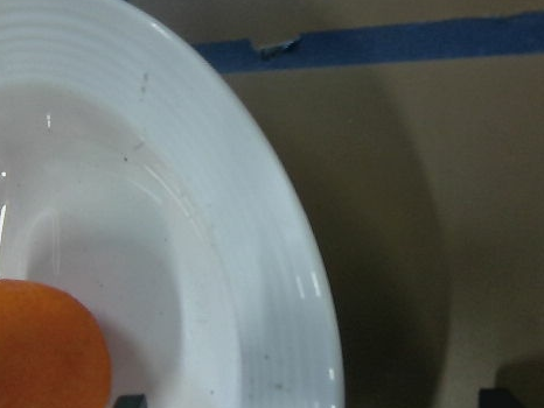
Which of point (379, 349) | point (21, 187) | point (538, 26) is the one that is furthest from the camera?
point (21, 187)

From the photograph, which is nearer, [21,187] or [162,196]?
[162,196]

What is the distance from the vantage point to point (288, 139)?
0.160 m

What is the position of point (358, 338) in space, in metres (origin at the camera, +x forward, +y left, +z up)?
(0.156, -0.025, -0.039)

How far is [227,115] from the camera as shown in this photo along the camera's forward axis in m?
0.133

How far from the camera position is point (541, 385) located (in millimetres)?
134

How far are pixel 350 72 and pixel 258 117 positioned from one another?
0.104 feet

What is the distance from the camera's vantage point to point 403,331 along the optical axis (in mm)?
150

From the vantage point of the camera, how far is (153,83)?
0.473ft

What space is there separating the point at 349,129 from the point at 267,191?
35mm

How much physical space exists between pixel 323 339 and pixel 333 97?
0.220ft

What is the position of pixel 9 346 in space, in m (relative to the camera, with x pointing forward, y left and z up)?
(0.161, 0.078, -0.043)

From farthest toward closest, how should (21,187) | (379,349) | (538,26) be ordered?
(21,187) > (379,349) > (538,26)

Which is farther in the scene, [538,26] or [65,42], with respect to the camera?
[65,42]

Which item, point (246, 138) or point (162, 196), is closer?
point (246, 138)

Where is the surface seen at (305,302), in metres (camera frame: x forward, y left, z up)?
(0.129, -0.008, -0.024)

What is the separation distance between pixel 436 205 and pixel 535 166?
0.084 feet

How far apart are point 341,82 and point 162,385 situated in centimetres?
11.7

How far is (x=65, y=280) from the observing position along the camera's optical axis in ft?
0.665

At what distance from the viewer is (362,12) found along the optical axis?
0.477 ft

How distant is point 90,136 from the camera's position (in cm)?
17.3

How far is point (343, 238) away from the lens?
0.509 feet

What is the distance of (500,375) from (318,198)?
0.067 m
